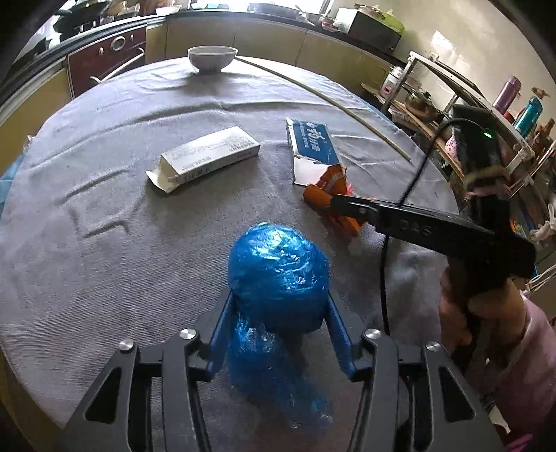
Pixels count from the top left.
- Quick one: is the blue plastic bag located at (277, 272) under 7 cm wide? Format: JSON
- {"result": true}
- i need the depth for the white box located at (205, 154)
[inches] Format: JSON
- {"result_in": 7.6}
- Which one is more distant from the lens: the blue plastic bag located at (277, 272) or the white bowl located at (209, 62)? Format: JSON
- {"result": "white bowl"}
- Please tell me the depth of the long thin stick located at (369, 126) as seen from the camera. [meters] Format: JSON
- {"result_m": 0.372}
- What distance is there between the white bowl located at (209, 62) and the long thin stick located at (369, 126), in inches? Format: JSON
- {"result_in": 14.6}
